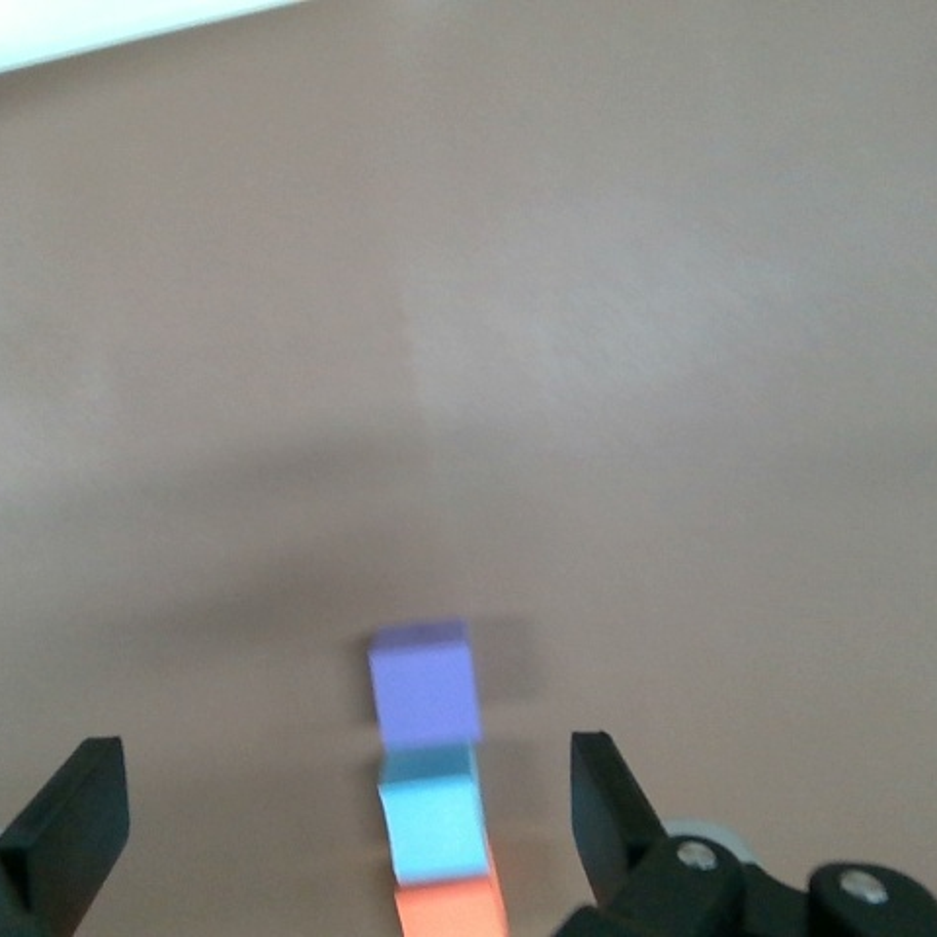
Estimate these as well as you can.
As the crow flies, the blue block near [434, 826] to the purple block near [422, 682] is 0.09 m.
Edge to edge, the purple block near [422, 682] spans 0.06 m.
